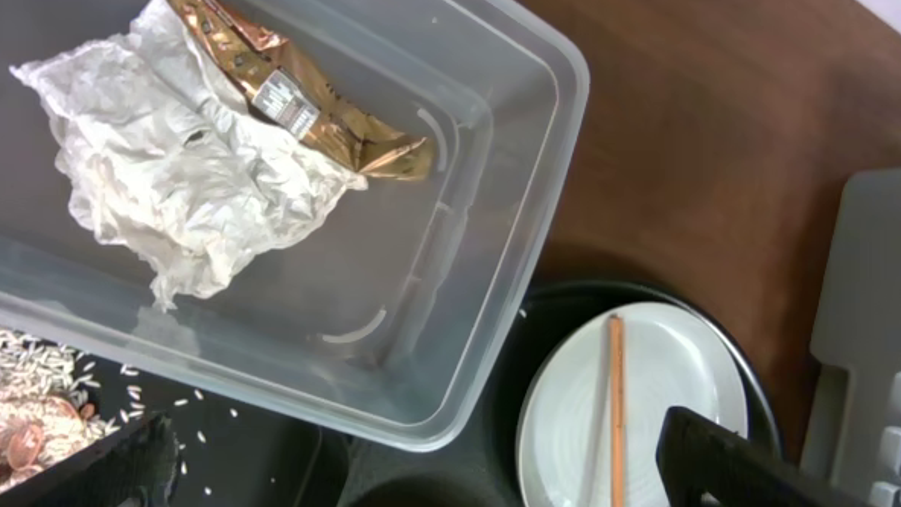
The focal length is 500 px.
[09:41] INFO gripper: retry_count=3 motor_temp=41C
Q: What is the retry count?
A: The retry count is 3.
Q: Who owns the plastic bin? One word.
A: Unknown
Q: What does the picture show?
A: A clear plastic bin holding crumpled white paper and a shiny gold-brown wrapper sits on a brown surface, near a white plate with a thin orange stick on it and some scattered rice-like grains.
Q: My fingers vs the gold-brown wrapper near <292, 99>: how far apart, left to right?
A: left: 6.4 cm
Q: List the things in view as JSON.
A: ["clear plastic bin", "crumpled white paper", "gold-brown wrapper", "white plate", "thin orange stick", "rice-like grains", "black gripper fingers", "grey object", "brown surface"]
